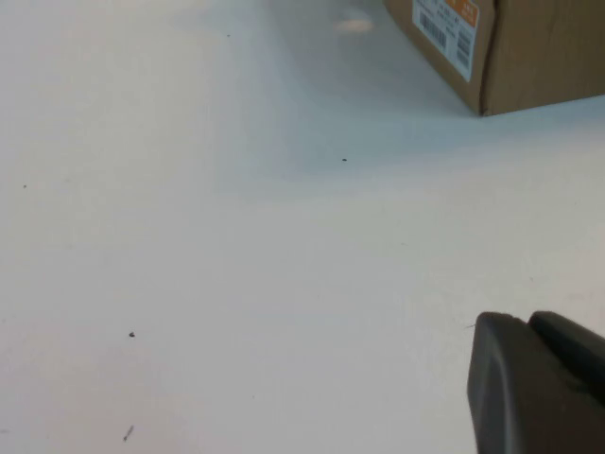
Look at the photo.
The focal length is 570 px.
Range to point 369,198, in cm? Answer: 34.0 cm
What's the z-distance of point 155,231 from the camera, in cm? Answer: 33.0 cm
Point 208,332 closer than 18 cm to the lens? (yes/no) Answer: No
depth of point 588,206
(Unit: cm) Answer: 32.3 cm
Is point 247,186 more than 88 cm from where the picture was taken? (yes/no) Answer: No
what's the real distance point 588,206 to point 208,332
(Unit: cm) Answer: 21.9 cm
